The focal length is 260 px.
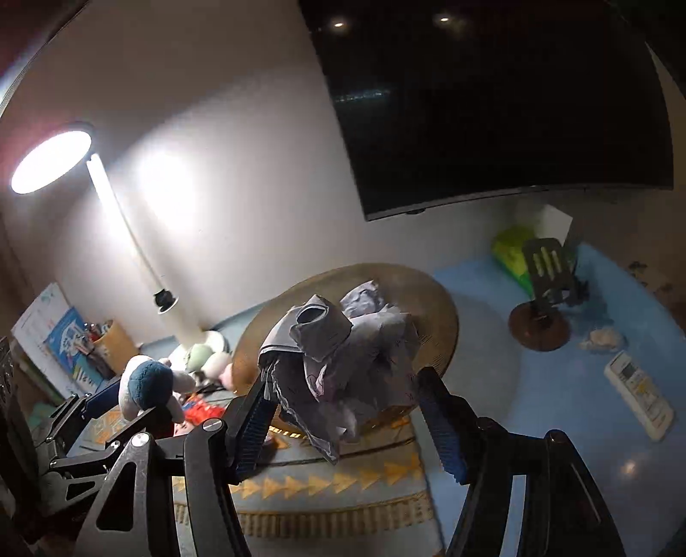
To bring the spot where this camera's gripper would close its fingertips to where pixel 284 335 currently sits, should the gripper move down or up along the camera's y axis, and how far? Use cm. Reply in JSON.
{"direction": "up", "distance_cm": 2.3}

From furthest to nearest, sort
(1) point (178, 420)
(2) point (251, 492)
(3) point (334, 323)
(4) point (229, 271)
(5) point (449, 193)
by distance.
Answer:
(4) point (229, 271) > (5) point (449, 193) > (2) point (251, 492) > (1) point (178, 420) > (3) point (334, 323)

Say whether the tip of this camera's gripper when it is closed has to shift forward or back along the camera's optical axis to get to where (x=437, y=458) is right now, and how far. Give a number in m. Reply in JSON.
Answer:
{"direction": "forward", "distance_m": 0.083}

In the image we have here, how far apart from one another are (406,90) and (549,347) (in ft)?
1.14

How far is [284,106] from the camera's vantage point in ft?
0.95

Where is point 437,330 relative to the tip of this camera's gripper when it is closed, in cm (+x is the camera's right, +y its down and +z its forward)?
(9.6, -0.7, 14.1)

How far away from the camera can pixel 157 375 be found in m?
0.14

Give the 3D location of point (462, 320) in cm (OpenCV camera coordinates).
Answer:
(16.6, 2.4, 35.1)

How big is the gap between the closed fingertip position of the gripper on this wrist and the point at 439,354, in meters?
0.14

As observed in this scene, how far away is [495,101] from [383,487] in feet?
1.42

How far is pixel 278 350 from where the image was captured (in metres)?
0.11

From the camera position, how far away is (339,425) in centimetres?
10.8

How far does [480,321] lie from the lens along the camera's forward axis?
13.34 inches

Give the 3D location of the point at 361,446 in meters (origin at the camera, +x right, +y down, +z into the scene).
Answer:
(0.016, 0.149, 0.246)

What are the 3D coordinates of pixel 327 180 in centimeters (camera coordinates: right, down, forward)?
(-2.7, -18.4, 36.4)

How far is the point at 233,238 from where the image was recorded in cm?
40.2

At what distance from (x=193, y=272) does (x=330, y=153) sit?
1.041 ft

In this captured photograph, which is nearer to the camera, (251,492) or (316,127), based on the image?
(251,492)

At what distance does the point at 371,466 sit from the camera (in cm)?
22.5

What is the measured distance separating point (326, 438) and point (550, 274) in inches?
11.86

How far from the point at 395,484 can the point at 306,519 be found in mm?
93

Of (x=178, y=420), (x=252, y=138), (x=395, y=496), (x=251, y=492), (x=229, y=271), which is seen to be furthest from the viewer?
(x=229, y=271)

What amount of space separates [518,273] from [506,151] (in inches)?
7.48

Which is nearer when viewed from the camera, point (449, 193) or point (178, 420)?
point (178, 420)

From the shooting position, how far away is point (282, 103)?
0.946 feet

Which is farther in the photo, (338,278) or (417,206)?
(338,278)

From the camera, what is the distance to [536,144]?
23.0 cm
